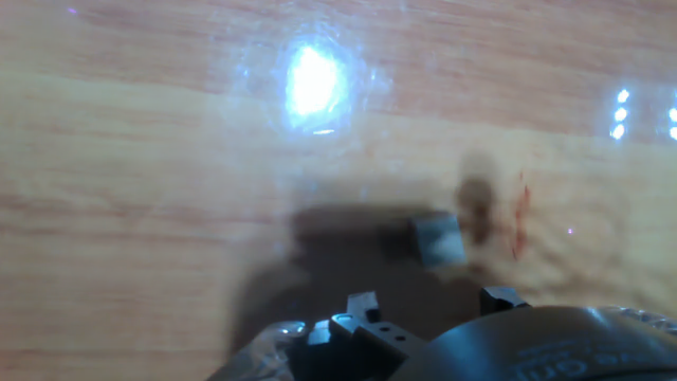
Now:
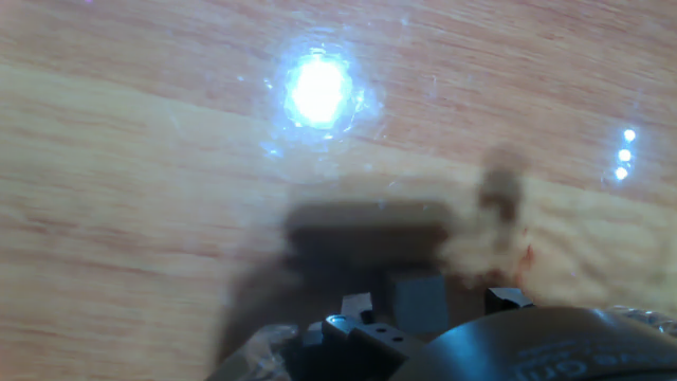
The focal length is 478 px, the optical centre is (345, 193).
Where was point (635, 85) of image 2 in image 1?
[604, 41]
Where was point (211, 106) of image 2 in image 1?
[251, 96]
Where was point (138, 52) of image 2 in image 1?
[187, 58]
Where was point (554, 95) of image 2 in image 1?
[536, 57]
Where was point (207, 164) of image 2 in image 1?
[253, 145]
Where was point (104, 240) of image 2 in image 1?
[175, 215]
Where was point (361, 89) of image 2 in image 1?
[373, 69]
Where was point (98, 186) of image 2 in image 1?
[167, 172]
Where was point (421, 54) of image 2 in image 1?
[420, 34]
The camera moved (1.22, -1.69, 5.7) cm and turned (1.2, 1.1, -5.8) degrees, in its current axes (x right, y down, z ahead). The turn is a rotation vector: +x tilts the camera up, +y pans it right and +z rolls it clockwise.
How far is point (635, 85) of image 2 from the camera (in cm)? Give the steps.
Same point in image 1: (604, 41)
Lens distortion: small
Corrected for the turn = (604, 41) rotated by (-1.2, -1.1, 5.8) degrees = (604, 79)
Shift in x = 604 - 635 = -31 px
Pixels from centre = 604 - 345 = 259 px
Depth = (focal length * move right - pixels from centre * move ahead) / shift = (478 * 1.22 - 259 * 5.7) / (-31) = (583.16 - 1476.3) / (-31) = -893.14 / (-31) = 28.8 cm
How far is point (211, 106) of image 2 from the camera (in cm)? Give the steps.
Same point in image 1: (251, 96)
Lens distortion: small
Corrected for the turn = (251, 96) rotated by (-1.2, -1.1, 5.8) degrees = (252, 97)
Shift in x = 252 - 211 = 41 px
Pixels from centre = 252 - 345 = -93 px
Depth = (focal length * move right - pixels from centre * move ahead) / shift = (478 * 1.22 - (-93) * 5.7) / 41 = (583.16 - (-530.1)) / 41 = 1113.26 / 41 = 27.2 cm
